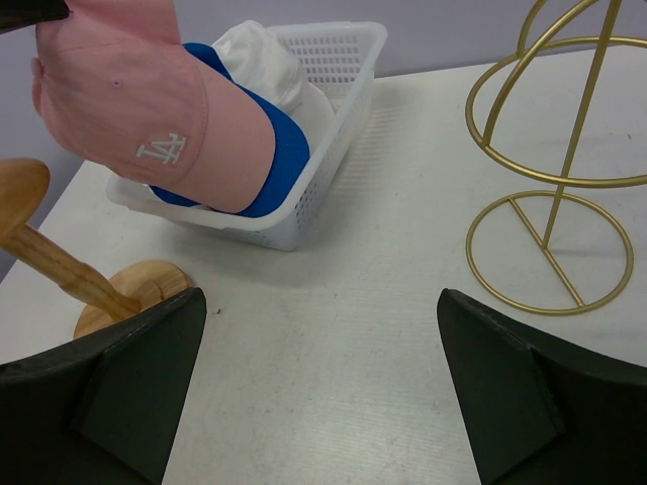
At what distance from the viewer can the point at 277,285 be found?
0.454 metres

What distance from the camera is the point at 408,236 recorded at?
44.1 cm

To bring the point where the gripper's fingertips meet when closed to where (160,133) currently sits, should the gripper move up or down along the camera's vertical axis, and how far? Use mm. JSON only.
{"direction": "up", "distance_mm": 112}

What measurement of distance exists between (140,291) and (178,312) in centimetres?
38.9

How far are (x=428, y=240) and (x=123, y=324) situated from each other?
14.48 inches

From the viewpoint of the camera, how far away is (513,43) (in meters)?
0.547

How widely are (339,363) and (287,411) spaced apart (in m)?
0.065

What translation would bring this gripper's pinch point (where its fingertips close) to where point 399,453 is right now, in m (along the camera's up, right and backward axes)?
(-0.155, 0.067, -0.174)

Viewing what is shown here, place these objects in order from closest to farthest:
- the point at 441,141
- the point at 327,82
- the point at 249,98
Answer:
the point at 249,98, the point at 441,141, the point at 327,82

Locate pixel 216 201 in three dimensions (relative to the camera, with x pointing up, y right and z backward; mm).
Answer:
(40, -106, -404)

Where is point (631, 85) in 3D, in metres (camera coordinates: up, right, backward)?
(0.188, 0.374, -0.476)

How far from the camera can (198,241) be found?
0.531 meters

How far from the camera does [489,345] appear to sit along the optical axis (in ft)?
0.331

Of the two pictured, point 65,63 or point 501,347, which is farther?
point 65,63

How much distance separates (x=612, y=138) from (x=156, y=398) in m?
0.521

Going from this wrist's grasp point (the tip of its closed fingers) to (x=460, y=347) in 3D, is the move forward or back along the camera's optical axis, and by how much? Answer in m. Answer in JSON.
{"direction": "back", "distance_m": 0.026}

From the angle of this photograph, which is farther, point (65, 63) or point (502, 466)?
point (65, 63)

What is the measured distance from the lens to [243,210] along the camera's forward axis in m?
0.415

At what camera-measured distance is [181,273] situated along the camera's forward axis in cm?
47.8

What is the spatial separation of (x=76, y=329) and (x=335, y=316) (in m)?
0.317

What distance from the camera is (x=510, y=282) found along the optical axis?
37.9 centimetres

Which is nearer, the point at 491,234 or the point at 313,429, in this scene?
the point at 313,429

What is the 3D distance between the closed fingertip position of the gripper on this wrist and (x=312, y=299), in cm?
28.5

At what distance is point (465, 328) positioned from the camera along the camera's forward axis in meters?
0.118

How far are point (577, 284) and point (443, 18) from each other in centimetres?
39.1

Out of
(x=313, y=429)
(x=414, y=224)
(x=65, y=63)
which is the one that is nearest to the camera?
(x=65, y=63)

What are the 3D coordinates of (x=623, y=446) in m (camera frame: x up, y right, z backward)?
(-0.030, 0.044, -0.058)
